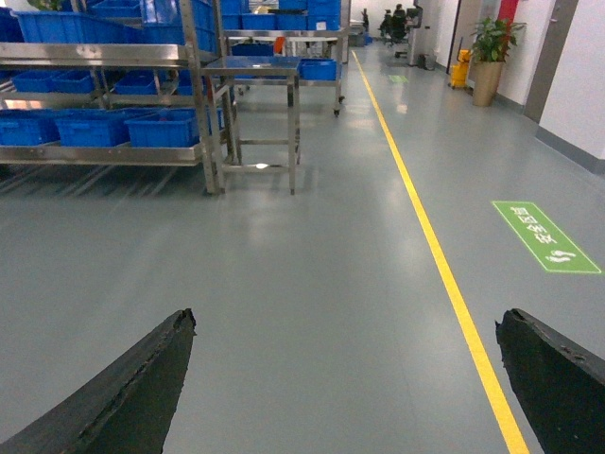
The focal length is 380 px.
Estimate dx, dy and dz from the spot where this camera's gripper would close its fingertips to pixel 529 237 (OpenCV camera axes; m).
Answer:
(1.203, -0.012, 1.967)

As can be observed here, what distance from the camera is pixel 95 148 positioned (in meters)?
2.217

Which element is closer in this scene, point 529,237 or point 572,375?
point 572,375

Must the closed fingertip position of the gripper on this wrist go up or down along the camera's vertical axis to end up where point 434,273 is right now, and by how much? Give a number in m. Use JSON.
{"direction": "down", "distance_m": 0.155}

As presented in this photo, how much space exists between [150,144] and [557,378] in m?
2.424

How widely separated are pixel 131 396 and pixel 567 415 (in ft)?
0.285

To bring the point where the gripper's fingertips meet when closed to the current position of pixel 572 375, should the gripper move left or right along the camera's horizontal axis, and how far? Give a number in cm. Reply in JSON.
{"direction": "right", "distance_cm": 4.5}

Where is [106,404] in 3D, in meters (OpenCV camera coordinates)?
(-0.035, 0.029, 0.065)

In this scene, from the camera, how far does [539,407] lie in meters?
0.086

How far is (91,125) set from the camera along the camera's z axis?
2214 mm

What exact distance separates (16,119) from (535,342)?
292.9 cm

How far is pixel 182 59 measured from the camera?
1991 mm

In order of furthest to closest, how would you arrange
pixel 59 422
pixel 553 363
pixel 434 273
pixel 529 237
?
pixel 529 237 → pixel 434 273 → pixel 553 363 → pixel 59 422

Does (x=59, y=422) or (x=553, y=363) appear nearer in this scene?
(x=59, y=422)

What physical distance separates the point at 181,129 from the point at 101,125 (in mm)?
485

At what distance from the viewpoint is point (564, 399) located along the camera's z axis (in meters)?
0.079

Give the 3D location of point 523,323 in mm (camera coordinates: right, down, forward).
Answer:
(54, 22, 94)

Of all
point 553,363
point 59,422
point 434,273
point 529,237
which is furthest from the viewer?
point 529,237

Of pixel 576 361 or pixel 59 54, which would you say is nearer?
pixel 576 361

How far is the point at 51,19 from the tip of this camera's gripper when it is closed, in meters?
2.543

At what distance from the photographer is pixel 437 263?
1.852m

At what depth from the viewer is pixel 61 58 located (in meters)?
1.956

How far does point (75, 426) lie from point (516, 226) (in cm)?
244.7

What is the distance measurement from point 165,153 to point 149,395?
234.0 cm

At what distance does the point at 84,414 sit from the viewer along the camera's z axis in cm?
6.3

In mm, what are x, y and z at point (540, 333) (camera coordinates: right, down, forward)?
(56, 23, 91)

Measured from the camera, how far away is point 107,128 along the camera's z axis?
222.1cm
